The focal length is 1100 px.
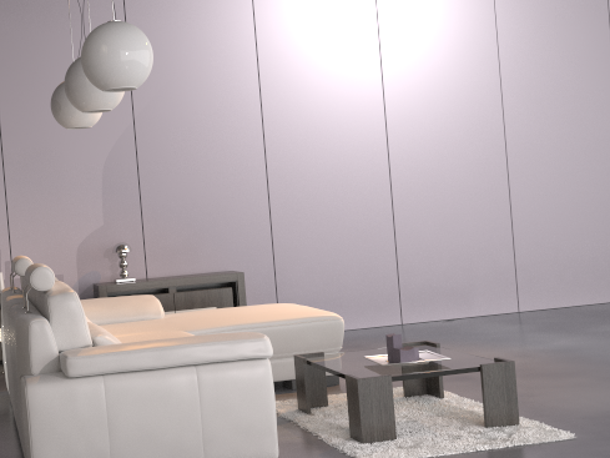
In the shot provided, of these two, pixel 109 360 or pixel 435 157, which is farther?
pixel 435 157

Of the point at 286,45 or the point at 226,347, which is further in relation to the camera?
the point at 286,45

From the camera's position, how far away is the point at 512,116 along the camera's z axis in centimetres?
915

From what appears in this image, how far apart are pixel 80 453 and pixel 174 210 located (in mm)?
4486

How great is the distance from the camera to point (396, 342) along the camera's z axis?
16.4ft

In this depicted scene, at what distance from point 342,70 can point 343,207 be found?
42.2 inches

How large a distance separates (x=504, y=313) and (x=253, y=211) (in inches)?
88.2

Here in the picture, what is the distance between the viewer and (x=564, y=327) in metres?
8.02

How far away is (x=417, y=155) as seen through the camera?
8915mm

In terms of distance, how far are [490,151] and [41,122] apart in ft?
11.8

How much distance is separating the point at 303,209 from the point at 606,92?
275cm

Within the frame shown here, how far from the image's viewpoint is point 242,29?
27.9 ft

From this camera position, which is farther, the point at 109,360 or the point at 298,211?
the point at 298,211

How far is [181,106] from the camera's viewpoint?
8.35 m

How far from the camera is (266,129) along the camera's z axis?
8.55m

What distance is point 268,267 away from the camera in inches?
337

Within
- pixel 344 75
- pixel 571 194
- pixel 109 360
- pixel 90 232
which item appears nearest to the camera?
pixel 109 360

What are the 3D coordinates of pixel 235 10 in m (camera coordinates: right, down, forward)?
(-0.54, -1.67, 8.48)

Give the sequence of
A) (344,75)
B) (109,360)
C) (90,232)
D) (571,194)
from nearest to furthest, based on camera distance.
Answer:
1. (109,360)
2. (90,232)
3. (344,75)
4. (571,194)

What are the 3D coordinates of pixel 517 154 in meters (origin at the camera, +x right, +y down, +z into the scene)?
(1.69, -0.60, 9.17)

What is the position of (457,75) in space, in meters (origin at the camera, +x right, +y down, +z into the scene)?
(1.20, -1.22, 9.02)

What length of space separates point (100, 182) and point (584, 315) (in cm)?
380

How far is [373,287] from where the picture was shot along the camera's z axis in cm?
880
